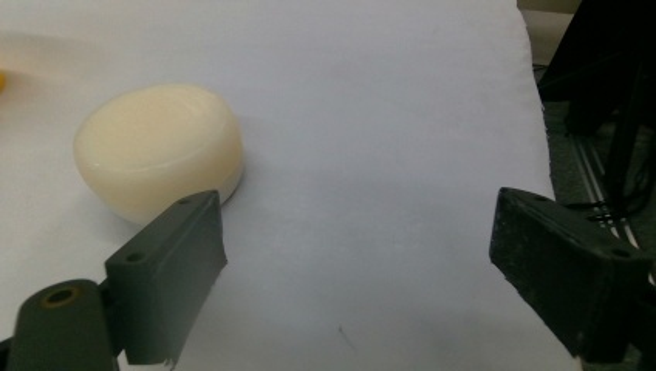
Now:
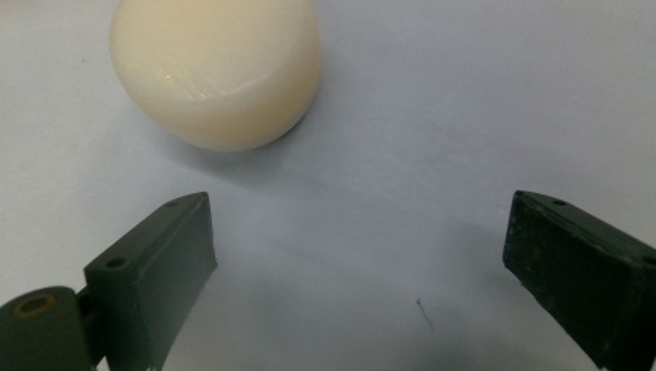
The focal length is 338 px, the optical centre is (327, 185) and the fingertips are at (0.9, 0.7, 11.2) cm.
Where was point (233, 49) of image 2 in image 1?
[172, 138]
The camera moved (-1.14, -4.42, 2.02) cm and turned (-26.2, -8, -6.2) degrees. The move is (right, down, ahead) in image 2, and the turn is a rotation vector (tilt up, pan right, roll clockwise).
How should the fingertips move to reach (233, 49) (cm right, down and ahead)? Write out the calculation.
In image 1: (172, 138)
Lens distortion: small
With the camera's turn undone = (172, 138) rotated by (26.2, 8, 6.2) degrees = (218, -53)
Disparity in y = -53 - 49 = -102 px
Pixels from centre = -53 - 185 = -238 px
Depth = (focal length × move down - pixels from centre × move ahead) / disparity = (338 × (-4.42) - (-238) × 2.02) / (-102) = (-1493.96 - (-480.76)) / (-102) = -1013.2 / (-102) = 9.9 cm
Right of the camera = (x - centre x) × depth / focal length = (233 - 327) × 9.9 / 338 = -2.8 cm
Down from the camera = (y - centre y) × depth / focal length = (49 - 185) × 9.9 / 338 = -4.0 cm
From the fingertips = (right, down, depth) - fingertips = (-2.8, -4.0, 9.9) - (0.9, 0.7, 11.2) = (-3.7, -4.7, -1.3) cm
Would closing now pinch that exact spot? no
